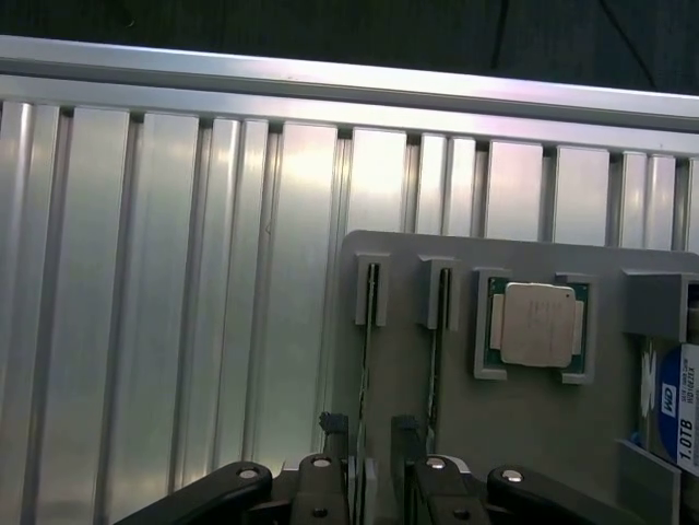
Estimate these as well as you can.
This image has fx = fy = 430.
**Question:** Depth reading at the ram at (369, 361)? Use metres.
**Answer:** 0.234

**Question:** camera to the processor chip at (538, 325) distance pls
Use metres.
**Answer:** 0.223

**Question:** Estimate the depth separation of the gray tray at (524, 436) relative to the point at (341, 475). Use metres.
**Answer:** 0.133

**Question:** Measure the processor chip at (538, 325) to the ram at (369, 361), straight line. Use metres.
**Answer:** 0.091

